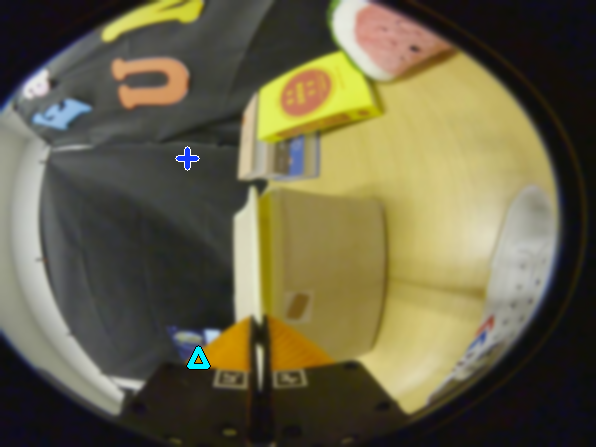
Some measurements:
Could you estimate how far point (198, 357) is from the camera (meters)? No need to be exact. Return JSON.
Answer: {"estimate_m": 0.07}
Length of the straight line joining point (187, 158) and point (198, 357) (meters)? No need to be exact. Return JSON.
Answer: {"estimate_m": 0.99}
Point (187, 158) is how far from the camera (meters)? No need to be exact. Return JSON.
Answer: {"estimate_m": 0.81}
